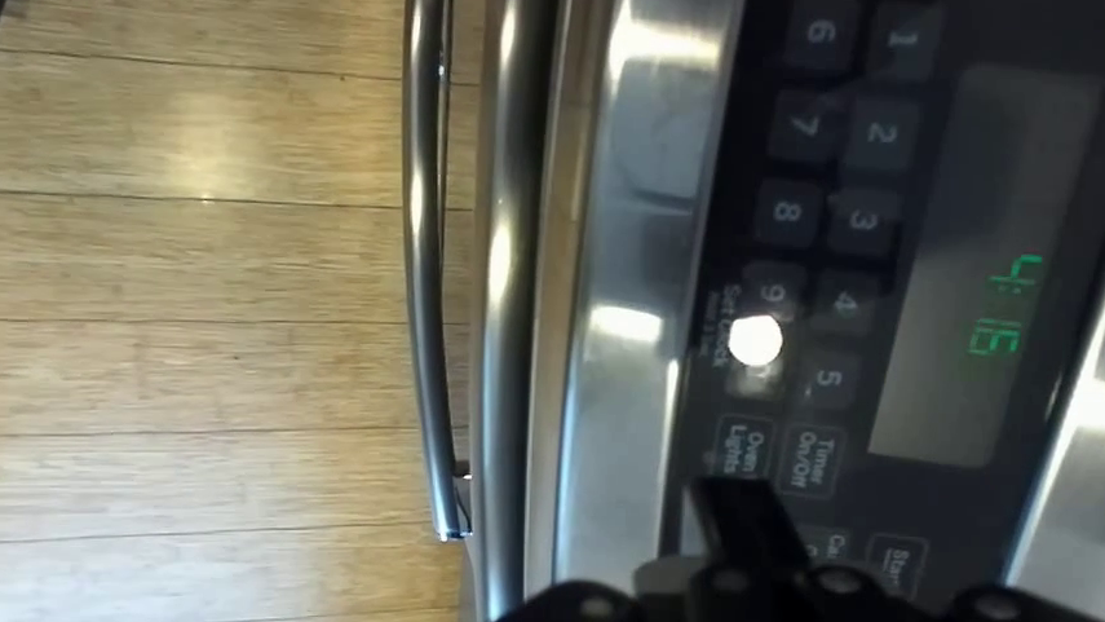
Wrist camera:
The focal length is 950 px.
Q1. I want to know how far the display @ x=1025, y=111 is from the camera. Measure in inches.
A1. 8.0 inches or so.

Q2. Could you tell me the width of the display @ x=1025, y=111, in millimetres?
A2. I'd estimate 32 millimetres.

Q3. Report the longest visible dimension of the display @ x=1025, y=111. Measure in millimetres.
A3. close to 91 millimetres

